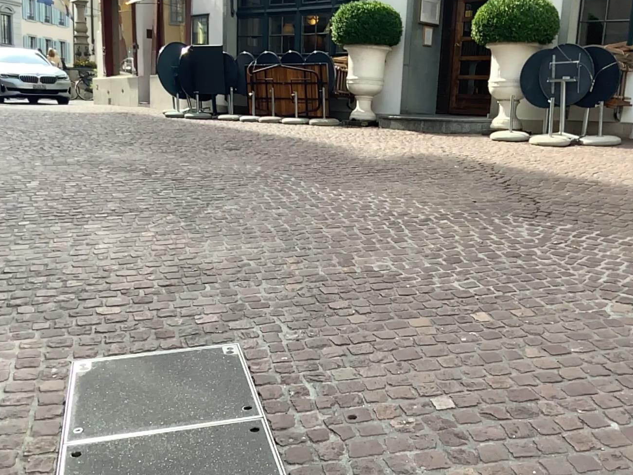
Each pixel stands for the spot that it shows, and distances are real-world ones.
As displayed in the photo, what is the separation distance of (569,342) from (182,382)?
5.24 ft

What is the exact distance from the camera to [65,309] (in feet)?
11.8

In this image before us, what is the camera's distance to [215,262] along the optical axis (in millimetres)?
4325

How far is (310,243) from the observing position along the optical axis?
4.68m

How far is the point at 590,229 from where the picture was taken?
4939 mm

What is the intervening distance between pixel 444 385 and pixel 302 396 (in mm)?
529

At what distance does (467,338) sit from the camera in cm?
325

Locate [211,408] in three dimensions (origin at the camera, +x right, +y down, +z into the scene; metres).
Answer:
(-0.37, 0.59, 2.69)

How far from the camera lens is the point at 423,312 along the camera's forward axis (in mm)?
3551

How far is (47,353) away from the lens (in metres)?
3.13

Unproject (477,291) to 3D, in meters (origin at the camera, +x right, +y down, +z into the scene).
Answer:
(0.81, 0.27, 3.84)

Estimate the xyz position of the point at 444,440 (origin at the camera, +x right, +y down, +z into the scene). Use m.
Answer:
(0.41, 0.65, 2.45)

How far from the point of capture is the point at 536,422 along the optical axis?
8.39 feet

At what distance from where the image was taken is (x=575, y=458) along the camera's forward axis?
2338 millimetres
